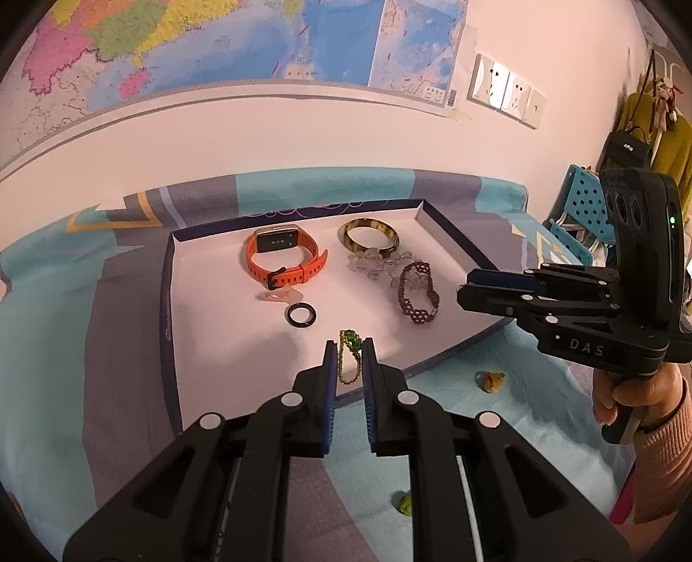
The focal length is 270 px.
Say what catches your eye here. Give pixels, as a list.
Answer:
- green-beaded chain (348, 356)

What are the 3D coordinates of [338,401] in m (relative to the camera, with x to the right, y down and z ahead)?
(-0.005, 0.071, 0.143)

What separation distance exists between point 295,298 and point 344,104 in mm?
242

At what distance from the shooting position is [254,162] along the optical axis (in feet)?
0.928

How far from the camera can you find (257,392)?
6.10 inches

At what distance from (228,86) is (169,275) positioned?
8.05 inches

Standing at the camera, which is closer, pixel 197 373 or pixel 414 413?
pixel 414 413

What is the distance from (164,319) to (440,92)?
16.86 inches

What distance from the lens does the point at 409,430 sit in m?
0.068

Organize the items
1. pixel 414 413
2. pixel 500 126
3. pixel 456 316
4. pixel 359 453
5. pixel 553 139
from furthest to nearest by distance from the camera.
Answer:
pixel 553 139 > pixel 500 126 > pixel 456 316 > pixel 359 453 > pixel 414 413

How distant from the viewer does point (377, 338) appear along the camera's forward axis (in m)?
0.202

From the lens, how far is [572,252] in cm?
63.9

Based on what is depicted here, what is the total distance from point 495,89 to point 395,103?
0.687ft

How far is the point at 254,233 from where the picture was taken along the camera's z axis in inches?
9.08

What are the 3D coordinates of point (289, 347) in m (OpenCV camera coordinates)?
(-0.041, 0.049, 0.183)

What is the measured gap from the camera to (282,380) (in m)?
0.165

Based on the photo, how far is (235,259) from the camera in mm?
235

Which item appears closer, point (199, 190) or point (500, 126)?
point (199, 190)
